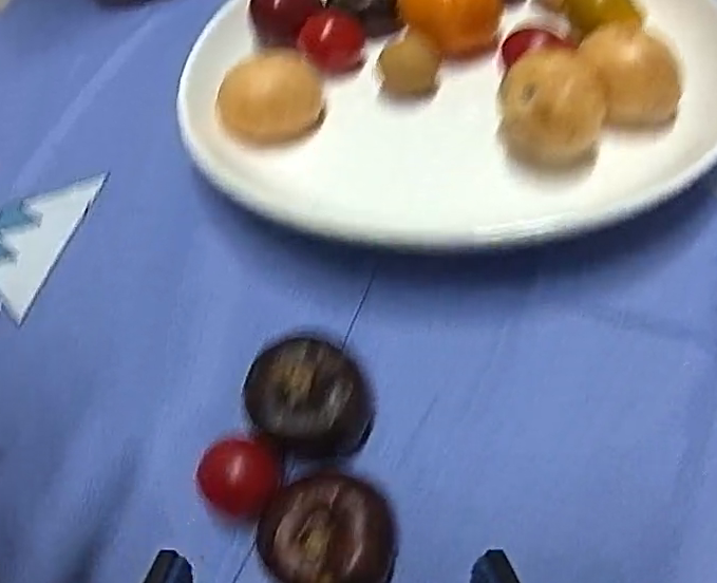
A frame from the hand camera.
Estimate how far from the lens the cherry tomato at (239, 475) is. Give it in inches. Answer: 7.5
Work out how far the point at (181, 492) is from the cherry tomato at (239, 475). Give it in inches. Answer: 1.4
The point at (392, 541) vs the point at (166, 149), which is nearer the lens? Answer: point at (392, 541)
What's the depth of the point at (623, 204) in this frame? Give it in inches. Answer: 7.6
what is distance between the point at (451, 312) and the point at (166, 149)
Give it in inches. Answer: 7.0
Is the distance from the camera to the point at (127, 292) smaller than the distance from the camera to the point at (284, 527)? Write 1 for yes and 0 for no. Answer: 0
